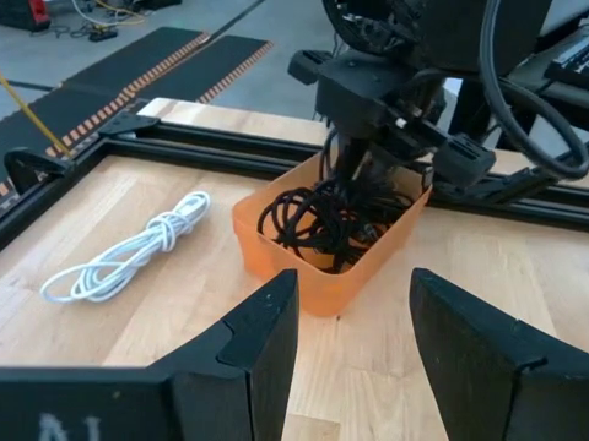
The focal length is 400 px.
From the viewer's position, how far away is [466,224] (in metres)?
0.458

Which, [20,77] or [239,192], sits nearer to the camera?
[239,192]

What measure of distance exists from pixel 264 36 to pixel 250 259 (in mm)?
3479

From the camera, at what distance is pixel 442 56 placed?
0.216 metres

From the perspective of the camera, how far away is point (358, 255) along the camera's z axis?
356mm

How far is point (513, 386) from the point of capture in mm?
58

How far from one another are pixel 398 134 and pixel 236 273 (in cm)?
20.1

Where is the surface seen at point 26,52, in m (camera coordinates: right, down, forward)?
(-1.955, -1.232, 2.994)

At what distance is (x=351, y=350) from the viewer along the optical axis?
1.079 feet

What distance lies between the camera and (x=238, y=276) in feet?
1.272

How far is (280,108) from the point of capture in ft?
7.884

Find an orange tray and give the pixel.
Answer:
(287, 265)

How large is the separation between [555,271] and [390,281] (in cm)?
18.4

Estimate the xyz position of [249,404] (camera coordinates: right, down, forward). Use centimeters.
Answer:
(-0.7, 2.8, 6.0)

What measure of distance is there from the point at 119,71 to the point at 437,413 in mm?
3006

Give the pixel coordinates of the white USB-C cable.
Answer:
[122, 255]

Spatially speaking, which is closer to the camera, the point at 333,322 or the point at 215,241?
the point at 333,322

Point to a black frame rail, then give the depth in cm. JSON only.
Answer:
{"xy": [177, 146], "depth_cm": 52.8}

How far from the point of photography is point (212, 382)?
4.5 cm

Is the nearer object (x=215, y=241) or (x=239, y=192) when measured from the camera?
(x=215, y=241)
